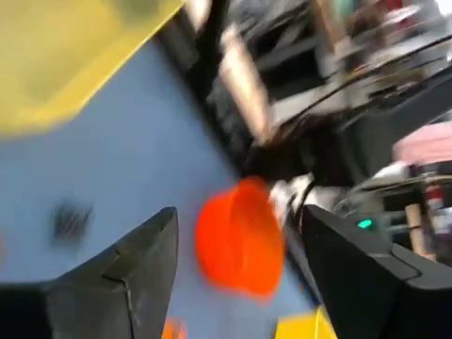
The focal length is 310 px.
Grasp planning: width of the dark trinket in mm? A rough figure will do.
=> 23 millimeters.
